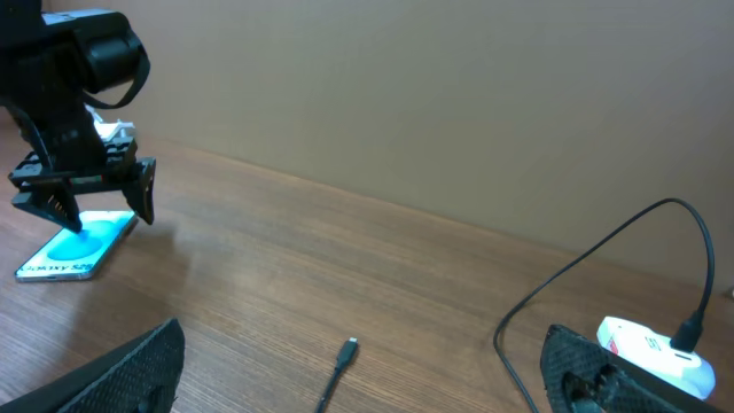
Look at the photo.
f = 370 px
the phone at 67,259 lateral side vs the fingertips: left
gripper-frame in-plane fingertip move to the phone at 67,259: left: 31.5 cm, down: 14.2 cm
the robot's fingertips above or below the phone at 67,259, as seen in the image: below
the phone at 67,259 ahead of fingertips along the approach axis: 25.6 cm
